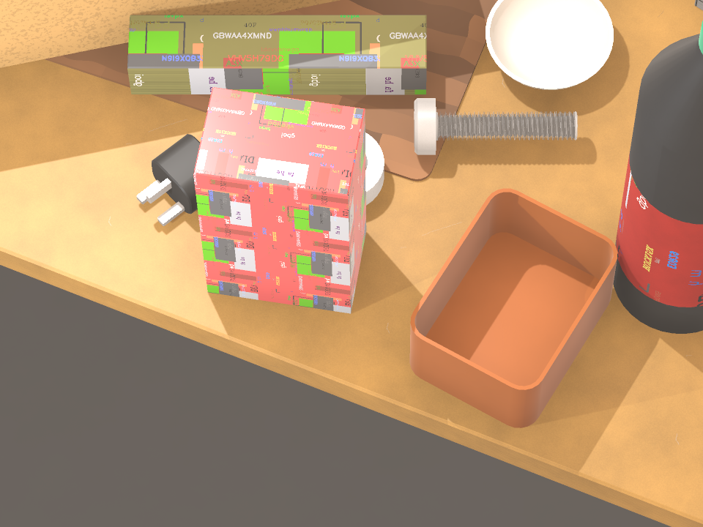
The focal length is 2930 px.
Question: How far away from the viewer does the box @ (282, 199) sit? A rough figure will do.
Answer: 1.8 m

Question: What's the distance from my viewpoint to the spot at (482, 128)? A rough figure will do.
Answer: 2.0 m

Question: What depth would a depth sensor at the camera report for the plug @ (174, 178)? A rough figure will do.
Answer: 1.9 m

